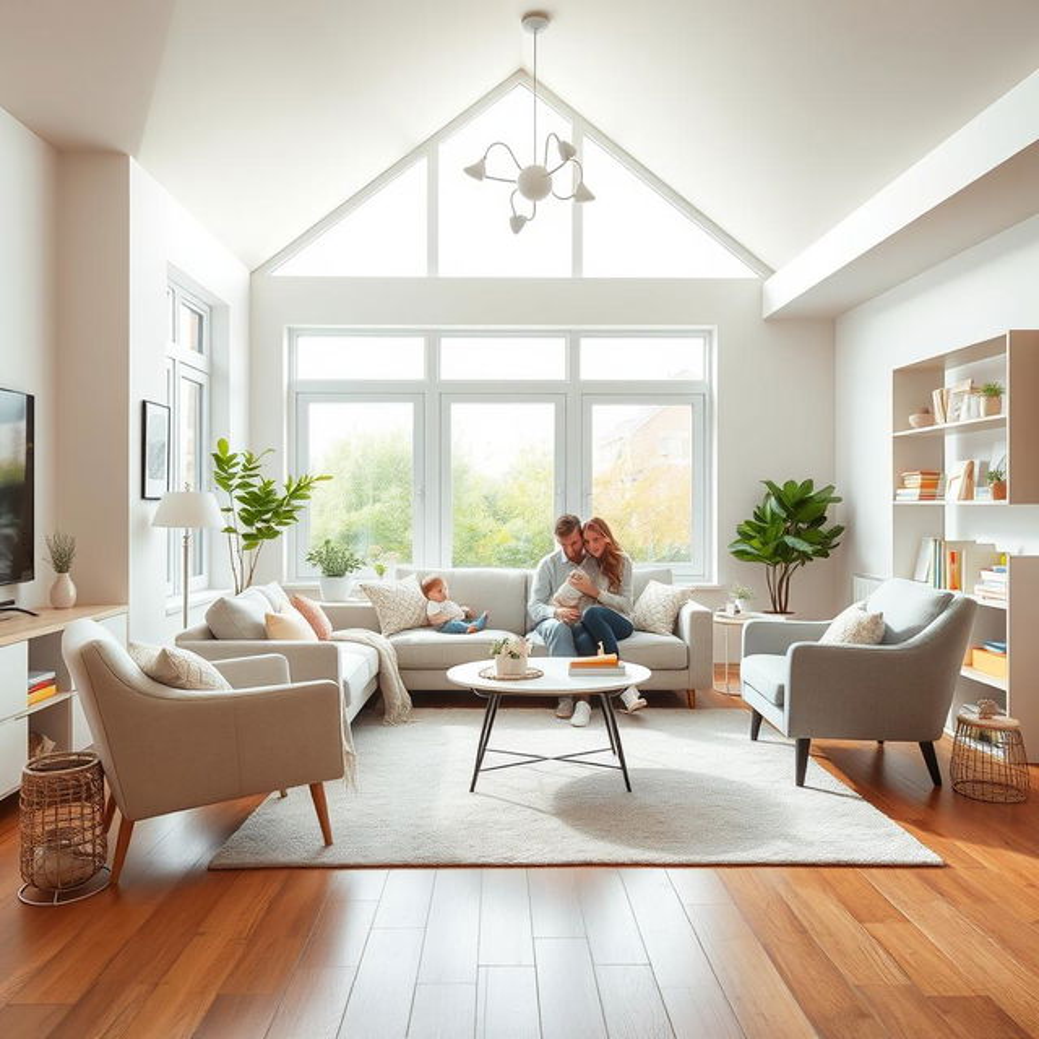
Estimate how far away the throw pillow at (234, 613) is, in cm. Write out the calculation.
Endpoints: (206, 611), (272, 610)
Real size ~ 30.3 cm
Size in the image = sqrt((272 - 206)**2 + (611 - 610)**2) = 66 px
Focal length ~ 920 px
Distance = focal length * real size / size in the image = 920 * 30.3 / 66 = 422.4 cm
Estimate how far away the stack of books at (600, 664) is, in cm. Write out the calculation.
Endpoints: (568, 667), (624, 666)
Real size ~ 24.5 cm
Size in the image = sqrt((624 - 568)**2 + (667 - 666)**2) = 56 px
Distance = focal length * real size / size in the image = 920 * 24.5 / 56 = 402.5 cm
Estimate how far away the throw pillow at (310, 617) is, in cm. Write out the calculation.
Endpoints: (294, 594), (330, 640)
Real size ~ 30.7 cm
Size in the image = sqrt((330 - 294)**2 + (640 - 594)**2) = 58 px
Distance = focal length * real size / size in the image = 920 * 30.7 / 58 = 487.0 cm
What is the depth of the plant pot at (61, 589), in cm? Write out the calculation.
Endpoints: (63, 572), (63, 610)
Real size ~ 17.0 cm
Size in the image = 610 - 572 = 38 px
Distance = focal length * real size / size in the image = 920 * 17.0 / 38 = 411.6 cm
